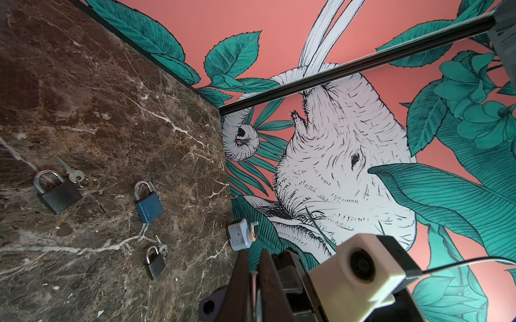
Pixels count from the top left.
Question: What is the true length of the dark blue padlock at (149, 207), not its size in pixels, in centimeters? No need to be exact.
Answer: 7 centimeters

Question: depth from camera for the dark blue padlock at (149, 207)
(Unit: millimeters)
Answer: 341 millimeters

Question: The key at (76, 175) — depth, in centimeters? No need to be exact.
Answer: 25 centimeters

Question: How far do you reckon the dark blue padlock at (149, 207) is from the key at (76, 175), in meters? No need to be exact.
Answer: 0.12 meters

